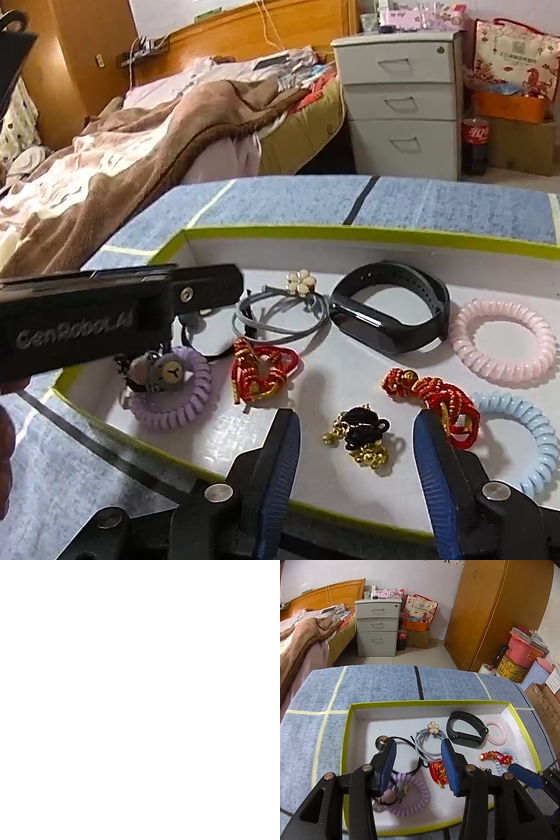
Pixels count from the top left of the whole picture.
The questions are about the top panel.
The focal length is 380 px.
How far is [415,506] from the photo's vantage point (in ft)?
0.384

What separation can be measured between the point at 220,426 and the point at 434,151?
126.1 centimetres

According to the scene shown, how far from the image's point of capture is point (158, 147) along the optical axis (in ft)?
2.727

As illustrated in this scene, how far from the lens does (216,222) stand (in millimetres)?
339

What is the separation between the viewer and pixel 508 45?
1012 millimetres

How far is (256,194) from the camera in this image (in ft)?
1.172

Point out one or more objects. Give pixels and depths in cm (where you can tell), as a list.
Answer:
- black-and-gold charm (362, 436): 13.5 cm
- red knotted cord (434, 396)

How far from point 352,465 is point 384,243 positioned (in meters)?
0.124

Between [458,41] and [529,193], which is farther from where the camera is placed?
[458,41]

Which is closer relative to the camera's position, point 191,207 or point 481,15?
point 191,207

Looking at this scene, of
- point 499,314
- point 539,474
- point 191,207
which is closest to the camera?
point 539,474

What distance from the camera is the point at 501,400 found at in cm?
13.3

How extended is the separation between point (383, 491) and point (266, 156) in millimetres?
938

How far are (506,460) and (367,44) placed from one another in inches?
48.76

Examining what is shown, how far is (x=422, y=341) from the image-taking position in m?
0.165

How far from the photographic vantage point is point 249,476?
0.260 ft

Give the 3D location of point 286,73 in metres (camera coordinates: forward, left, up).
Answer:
(1.322, 0.009, 0.807)

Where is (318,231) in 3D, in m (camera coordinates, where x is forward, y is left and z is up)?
(0.227, -0.022, 0.029)
